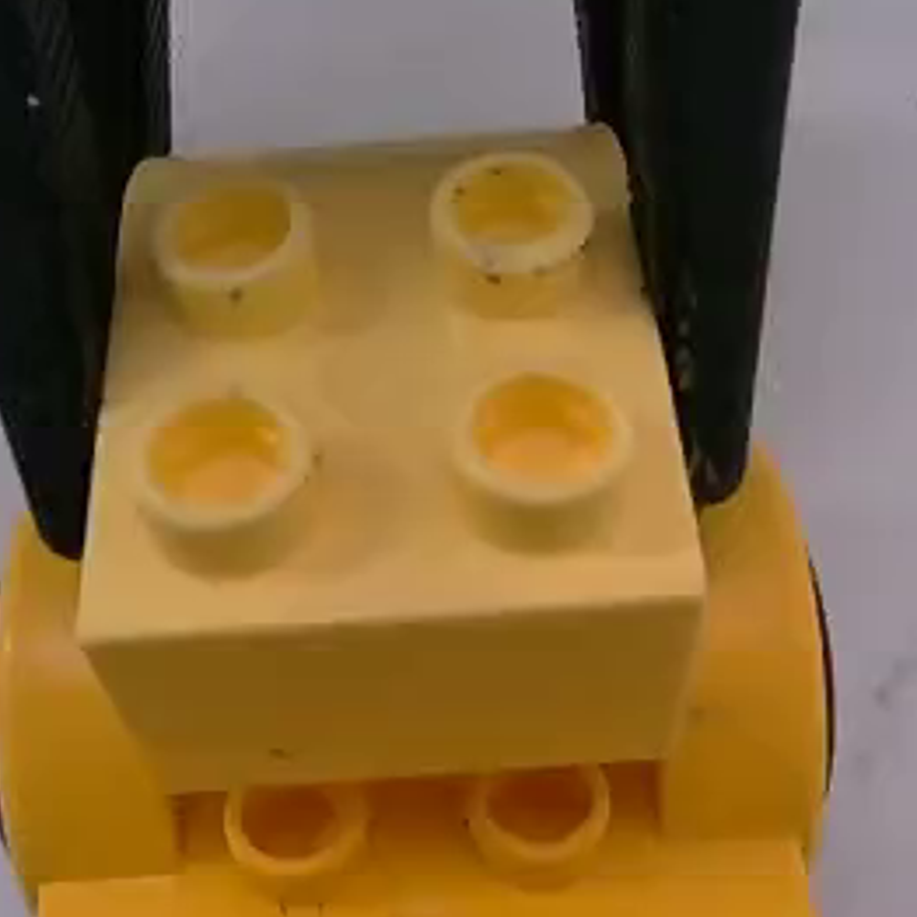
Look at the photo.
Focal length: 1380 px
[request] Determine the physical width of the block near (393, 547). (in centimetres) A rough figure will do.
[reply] My estimate is 3 centimetres.
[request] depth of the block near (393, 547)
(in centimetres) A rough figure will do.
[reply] About 7 centimetres from the camera.
